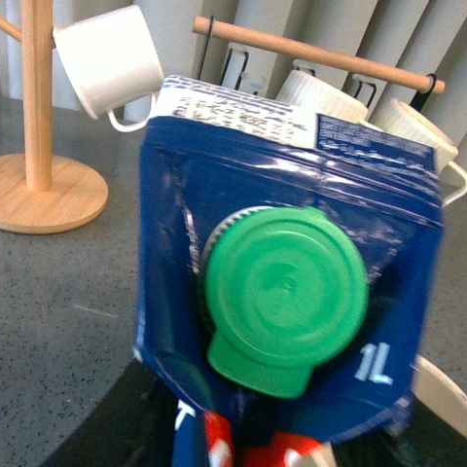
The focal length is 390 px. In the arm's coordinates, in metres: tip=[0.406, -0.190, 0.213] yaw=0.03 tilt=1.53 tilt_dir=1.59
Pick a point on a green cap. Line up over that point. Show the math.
Green cap: pixel (284, 301)
Where the gripper would land: (238, 320)
Error right in the image ≈ -0.002 m
Error up in the image ≈ -0.022 m (as if seen from straight overhead; perspective puts the point's pixel above the landing spot)
Image right, in the arm's axes = (cos(yaw), sin(yaw)) = (cos(0.03), sin(0.03)) = (1.000, 0.030)
Image up, in the arm's axes = (-sin(yaw), cos(yaw)) = (-0.030, 1.000)
Move = error right × image right + error up × image up = -0.002 × (1.000, 0.030) + (-0.022) × (-0.030, 1.000) = (-0.001, -0.022) m
Goal = tip + move = (0.406, -0.190) + (-0.001, -0.022) = (0.405, -0.212) m
Distance to move = √((-0.001)² + (-0.022)²) = 0.022 m
Already lined up (within 0.02 m)? 0.022 ≥ 0.02, so no
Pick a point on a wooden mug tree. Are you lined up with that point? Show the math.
Wooden mug tree: pixel (37, 146)
Where the gripper would land: (238, 320)
Error right in the image ≈ -0.138 m
Error up in the image ≈ 0.250 m
Image right, in the arm's axes = (cos(yaw), sin(yaw)) = (cos(0.03), sin(0.03)) = (1.000, 0.030)
Image up, in the arm's axes = (-sin(yaw), cos(yaw)) = (-0.030, 1.000)
Move = error right × image right + error up × image up = -0.138 × (1.000, 0.030) + 0.250 × (-0.030, 1.000) = (-0.146, 0.246) m
Goal = tip + move = (0.406, -0.190) + (-0.146, 0.246) = (0.260, 0.056) m
Distance to move = √((-0.146)² + 0.246²) = 0.286 m
Lined up (within 0.02 m)? 0.286 ≥ 0.02, so no
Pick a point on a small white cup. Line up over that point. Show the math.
Small white cup: pixel (109, 63)
Where the gripper would land: (238, 320)
Error right in the image ≈ -0.084 m
Error up in the image ≈ 0.235 m
Image right, in the arm's axes = (cos(yaw), sin(yaw)) = (cos(0.03), sin(0.03)) = (1.000, 0.030)
Image up, in the arm's axes = (-sin(yaw), cos(yaw)) = (-0.030, 1.000)
Move = error right × image right + error up × image up = -0.084 × (1.000, 0.030) + 0.235 × (-0.030, 1.000) = (-0.091, 0.232) m
Goal = tip + move = (0.406, -0.190) + (-0.091, 0.232) = (0.315, 0.042) m
Distance to move = √((-0.091)² + 0.232²) = 0.249 m
Already lined up (within 0.02 m)? 0.249 ≥ 0.02, so no
